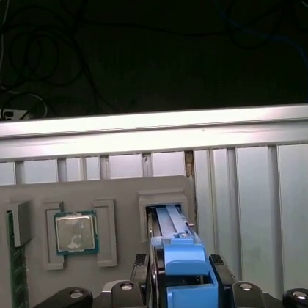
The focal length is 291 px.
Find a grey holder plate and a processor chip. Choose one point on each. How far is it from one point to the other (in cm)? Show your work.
Grey holder plate: at (34, 195), depth: about 26.2 cm
Processor chip: at (77, 232), depth: about 25.3 cm
Offset across the image: about 5.2 cm
Depth offset = 26.2 - 25.3 = 0.9 cm
Total distance = sqrt(offset across the image^2 + depth offset^2) = sqrt(5.2^2 + 0.9^2) = 5.3 cm
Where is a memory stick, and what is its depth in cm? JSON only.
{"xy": [17, 269], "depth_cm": 24.8}
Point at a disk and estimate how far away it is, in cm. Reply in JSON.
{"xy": [182, 287], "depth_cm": 11.6}
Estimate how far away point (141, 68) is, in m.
1.11
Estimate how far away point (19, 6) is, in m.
1.10
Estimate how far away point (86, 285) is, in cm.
26.4
